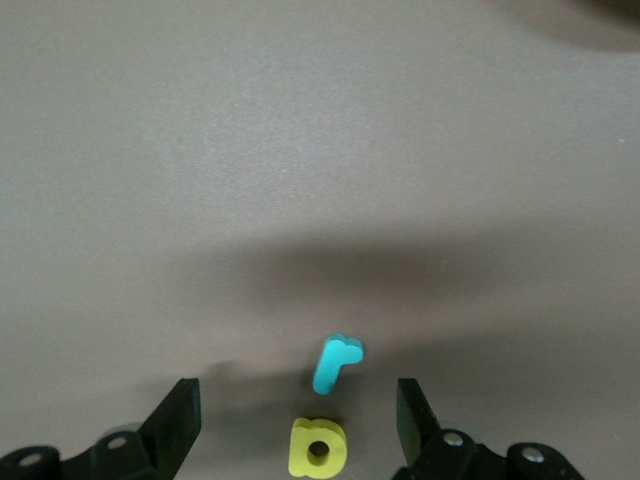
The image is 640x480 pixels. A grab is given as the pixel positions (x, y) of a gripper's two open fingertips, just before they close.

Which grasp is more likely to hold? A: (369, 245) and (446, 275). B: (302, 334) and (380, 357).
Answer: B

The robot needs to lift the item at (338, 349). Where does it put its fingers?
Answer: [[289, 344], [385, 374]]

